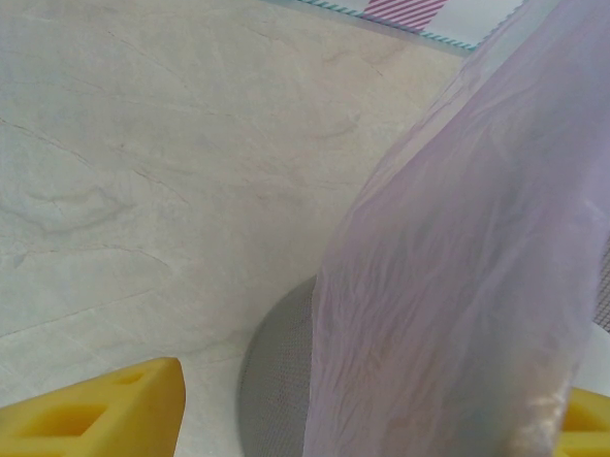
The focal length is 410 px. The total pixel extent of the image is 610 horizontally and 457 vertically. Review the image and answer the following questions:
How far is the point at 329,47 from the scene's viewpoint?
434 millimetres

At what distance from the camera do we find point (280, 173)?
371 millimetres

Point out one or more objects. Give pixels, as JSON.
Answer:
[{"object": "bag", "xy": [464, 286]}]

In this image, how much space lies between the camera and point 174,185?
0.332m

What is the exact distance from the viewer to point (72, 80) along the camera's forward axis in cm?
32.3

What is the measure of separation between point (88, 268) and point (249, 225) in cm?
12.7

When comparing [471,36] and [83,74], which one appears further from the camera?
[471,36]

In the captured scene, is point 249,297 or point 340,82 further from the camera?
point 340,82

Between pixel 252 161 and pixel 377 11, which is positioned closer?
pixel 252 161

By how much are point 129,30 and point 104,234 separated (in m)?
0.187

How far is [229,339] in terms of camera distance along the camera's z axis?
1.038 feet

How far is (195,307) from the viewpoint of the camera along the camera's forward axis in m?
0.313

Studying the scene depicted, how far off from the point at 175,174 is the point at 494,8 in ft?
1.417

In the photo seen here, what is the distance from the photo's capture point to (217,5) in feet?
1.296

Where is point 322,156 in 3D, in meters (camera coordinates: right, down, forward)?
(0.017, -0.070, 0.394)

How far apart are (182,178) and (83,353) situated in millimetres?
149

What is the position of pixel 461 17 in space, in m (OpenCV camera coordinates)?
(0.194, -0.262, 0.495)

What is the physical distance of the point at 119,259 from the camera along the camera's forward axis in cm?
30.2
